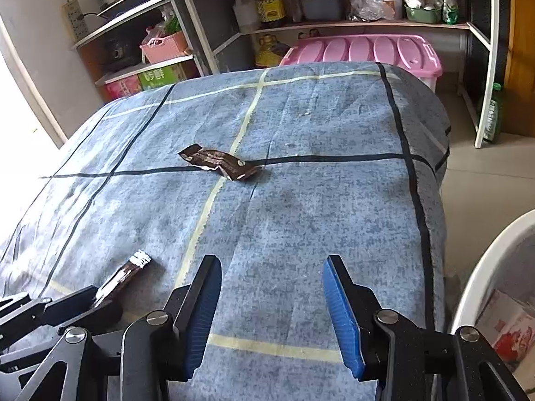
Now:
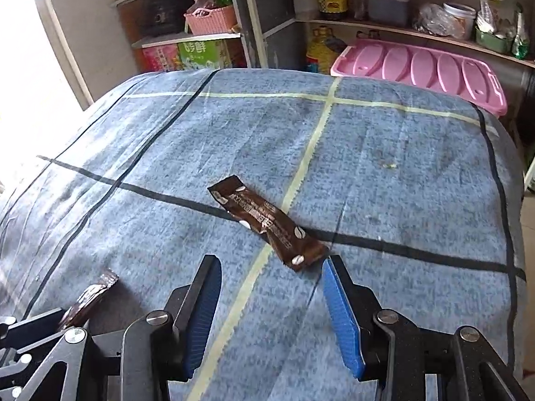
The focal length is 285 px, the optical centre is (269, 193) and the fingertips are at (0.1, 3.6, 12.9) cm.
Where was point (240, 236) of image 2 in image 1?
[204, 177]
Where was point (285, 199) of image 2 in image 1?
[231, 148]
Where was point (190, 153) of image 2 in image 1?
[163, 141]
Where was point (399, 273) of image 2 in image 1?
[312, 171]
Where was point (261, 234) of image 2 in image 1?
[216, 170]
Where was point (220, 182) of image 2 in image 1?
[186, 148]
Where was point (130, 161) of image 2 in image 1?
[118, 158]
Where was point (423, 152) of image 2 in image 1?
[330, 100]
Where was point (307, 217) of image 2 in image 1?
[246, 155]
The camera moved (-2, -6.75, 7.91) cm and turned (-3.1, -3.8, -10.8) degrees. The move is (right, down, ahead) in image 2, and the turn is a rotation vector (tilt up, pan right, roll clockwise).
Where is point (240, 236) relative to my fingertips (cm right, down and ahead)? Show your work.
Match in image 1: (204, 177)
Lens distortion: small
Without the rotation = (204, 177) rotated by (3.1, 3.8, 10.8) degrees = (229, 152)
Shift in y = 152 − 236 = -84 px
Pixels from centre = 152 − 193 = -41 px
Depth = (focal length × move down − pixels from centre × move ahead) / shift = (285 × (-6.75) − (-41) × 7.91) / (-84) = (-1923.75 − (-324.31)) / (-84) = -1599.44 / (-84) = 19.0 cm
Right of the camera = (x − centre x) × depth / focal length = (240 − 269) × 19.0 / 285 = -1.9 cm
Down from the camera = (y − centre y) × depth / focal length = (236 − 193) × 19.0 / 285 = 2.9 cm
From the fingertips = (right, down, depth) − fingertips = (-1.9, 2.9, 19.0) − (0.1, 3.6, 12.9) = (-2.0, -0.7, 6.1) cm
Between the fingers? no
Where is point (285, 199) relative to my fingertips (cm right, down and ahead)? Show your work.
Match in image 1: (231, 148)
Lens distortion: small
Without the rotation = (231, 148) rotated by (3.1, 3.8, 10.8) degrees = (260, 128)
Shift in y = 128 − 199 = -71 px
Pixels from centre = 128 − 193 = -65 px
Depth = (focal length × move down − pixels from centre × move ahead) / shift = (285 × (-6.75) − (-65) × 7.91) / (-71) = (-1923.75 − (-514.15)) / (-71) = -1409.6 / (-71) = 19.9 cm
Right of the camera = (x − centre x) × depth / focal length = (285 − 269) × 19.9 / 285 = 1.1 cm
Down from the camera = (y − centre y) × depth / focal length = (199 − 193) × 19.9 / 285 = 0.4 cm
From the fingertips = (right, down, depth) − fingertips = (1.1, 0.4, 19.9) − (0.1, 3.6, 12.9) = (1.0, -3.2, 7.0) cm
Between the fingers? no
